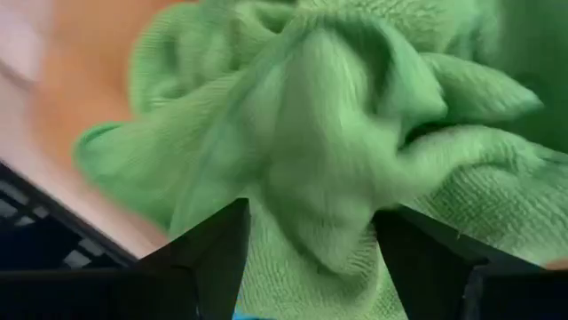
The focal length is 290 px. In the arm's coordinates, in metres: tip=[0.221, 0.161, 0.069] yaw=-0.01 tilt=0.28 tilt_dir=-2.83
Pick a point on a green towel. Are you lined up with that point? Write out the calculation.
Green towel: at (306, 204)
Where the gripper would land: (315, 210)
Error right in the image ≈ -0.002 m
Error up in the image ≈ 0.007 m
Image right, in the arm's axes = (cos(yaw), sin(yaw)) = (cos(-0.01), sin(-0.01)) = (1.000, -0.010)
Image up, in the arm's axes = (-sin(yaw), cos(yaw)) = (0.010, 1.000)
Move = error right × image right + error up × image up = -0.002 × (1.000, -0.010) + 0.007 × (0.010, 1.000) = (-0.002, 0.007) m
Target = tip + move = (0.221, 0.161) + (-0.002, 0.007) = (0.219, 0.168) m
Distance to move = √((-0.002)² + 0.007²) = 0.007 m
Lined up (within 0.02 m)? 0.007 < 0.02, so yes
